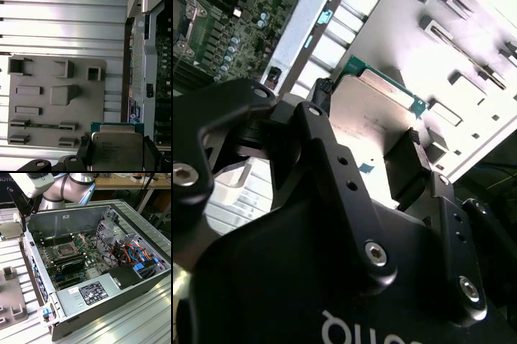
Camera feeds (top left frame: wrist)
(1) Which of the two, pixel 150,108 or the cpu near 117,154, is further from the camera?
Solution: pixel 150,108
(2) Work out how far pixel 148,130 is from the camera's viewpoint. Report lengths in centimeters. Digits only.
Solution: 24.8
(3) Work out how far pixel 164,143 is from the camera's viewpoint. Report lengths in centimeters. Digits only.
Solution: 38.7
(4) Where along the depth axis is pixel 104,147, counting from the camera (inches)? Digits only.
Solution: 5.9
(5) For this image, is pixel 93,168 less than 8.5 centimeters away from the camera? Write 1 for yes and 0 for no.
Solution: 0
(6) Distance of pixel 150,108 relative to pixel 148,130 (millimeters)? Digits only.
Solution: 31
